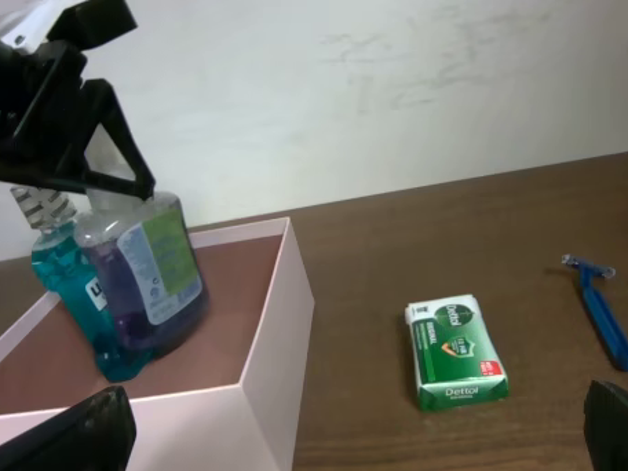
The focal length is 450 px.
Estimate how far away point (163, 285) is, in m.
0.330
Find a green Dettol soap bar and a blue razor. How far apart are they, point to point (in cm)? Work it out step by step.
Green Dettol soap bar: at (459, 369), depth: about 28.9 cm
Blue razor: at (624, 358), depth: about 29.4 cm
Offset across the image: about 11.1 cm
Depth offset = 29.4 - 28.9 = 0.5 cm
Distance = sqrt(offset across the image^2 + depth offset^2) = sqrt(11.1^2 + 0.5^2) = 11.1 cm
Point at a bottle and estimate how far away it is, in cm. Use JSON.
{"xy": [65, 270], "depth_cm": 32.6}
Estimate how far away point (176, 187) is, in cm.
63.6
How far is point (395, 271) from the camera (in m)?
0.450
